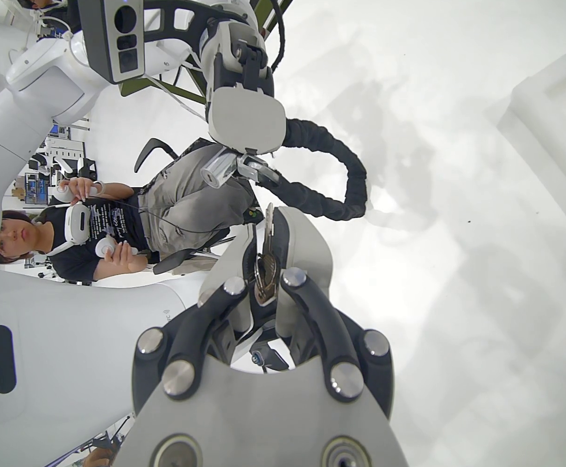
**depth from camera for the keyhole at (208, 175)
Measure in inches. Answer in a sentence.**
The keyhole at (208, 175) has a depth from the camera of 6.2in.

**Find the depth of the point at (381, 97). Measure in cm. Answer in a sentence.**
The point at (381, 97) appears at a camera distance of 33.8cm.

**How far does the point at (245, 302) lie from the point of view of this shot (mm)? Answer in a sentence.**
The point at (245, 302) is at a depth of 86mm.

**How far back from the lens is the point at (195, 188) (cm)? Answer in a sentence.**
Looking through the camera, the point at (195, 188) is about 87.8cm away.

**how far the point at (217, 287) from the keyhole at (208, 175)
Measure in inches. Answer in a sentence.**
Measured in 3D, the distance from the point at (217, 287) to the keyhole at (208, 175) is 3.9in.

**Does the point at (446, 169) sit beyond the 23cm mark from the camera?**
Yes.

